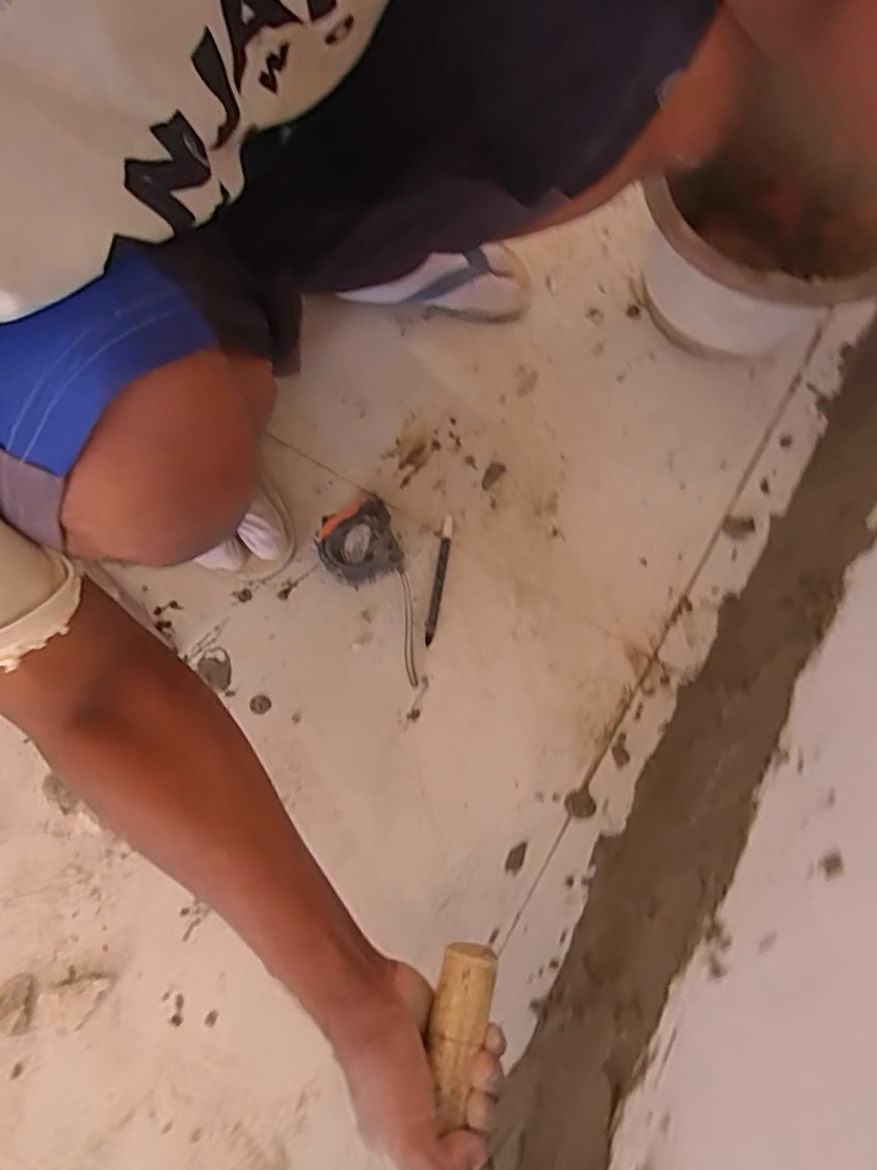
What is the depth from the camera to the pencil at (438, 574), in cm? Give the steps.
Edge pixels: (449, 516), (427, 647)
Physical size across the line of sight ≈ 12.3 cm
Size in pixels = √((449 - 427)² + (647 - 516)²) = 133 px
Focal length ≈ 660 px
Depth = focal length × physical size / size in pixels = 660 × 12.3 / 133 = 61.0 cm
